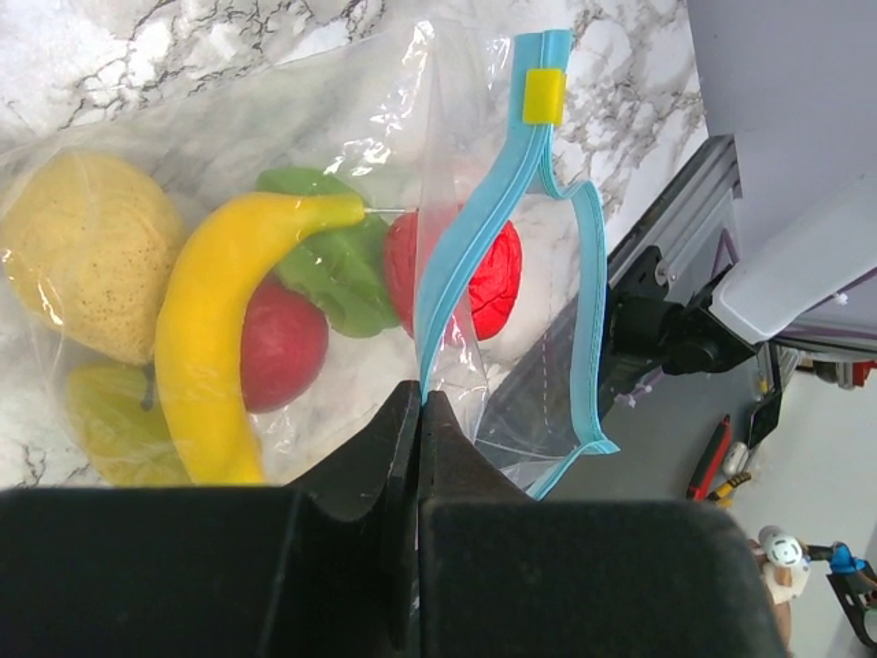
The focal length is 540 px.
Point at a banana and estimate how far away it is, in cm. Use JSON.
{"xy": [219, 322], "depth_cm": 21.6}
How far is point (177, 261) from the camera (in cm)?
21.7
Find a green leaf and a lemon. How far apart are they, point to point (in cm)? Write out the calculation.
Green leaf: at (336, 267), depth ≈ 25.3 cm
Lemon: at (85, 254), depth ≈ 21.0 cm
Gap in the image plane ≈ 9.1 cm
Depth gap = 25.3 - 21.0 = 4.3 cm
Distance = √(gap in the image plane² + depth gap²) = √(9.1² + 4.3²) = 10.1 cm
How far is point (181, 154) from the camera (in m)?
0.278
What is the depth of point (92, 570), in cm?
3.1
